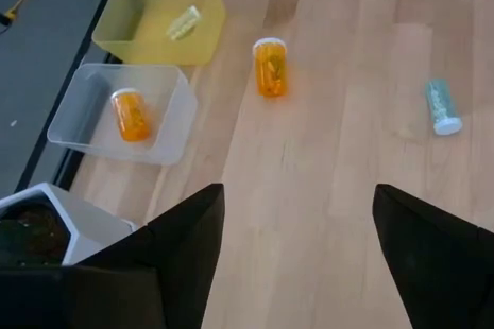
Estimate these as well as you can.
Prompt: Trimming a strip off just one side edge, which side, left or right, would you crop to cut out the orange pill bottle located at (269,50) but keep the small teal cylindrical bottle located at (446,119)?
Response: Left.

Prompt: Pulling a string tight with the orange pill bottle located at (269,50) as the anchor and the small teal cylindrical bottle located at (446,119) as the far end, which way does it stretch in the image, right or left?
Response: Right.

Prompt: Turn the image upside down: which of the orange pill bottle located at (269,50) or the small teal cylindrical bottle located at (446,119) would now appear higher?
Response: The small teal cylindrical bottle.

